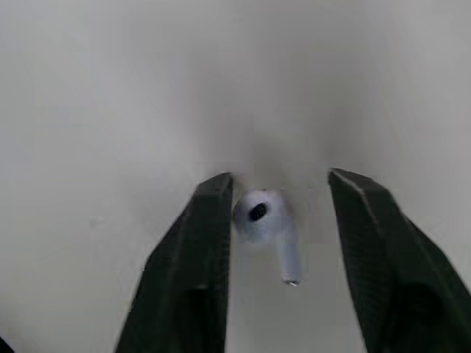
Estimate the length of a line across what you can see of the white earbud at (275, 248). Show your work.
Actual size: about 3.2 cm
Edges: (249, 192), (292, 285)
Size in the image = sqrt((292 - 249)^2 + (285 - 192)^2) = 102 px
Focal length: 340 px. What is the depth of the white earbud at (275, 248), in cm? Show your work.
Distance = focal length * actual size / size in the image = 340 * 3.2 / 102 = 10.7 cm
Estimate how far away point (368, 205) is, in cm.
7.1
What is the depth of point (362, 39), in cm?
9.8
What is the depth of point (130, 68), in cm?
9.3
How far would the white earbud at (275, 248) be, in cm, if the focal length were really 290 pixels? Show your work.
Distance = focal length * actual size / size in the image = 290 * 3.2 / 102 = 9.1 cm
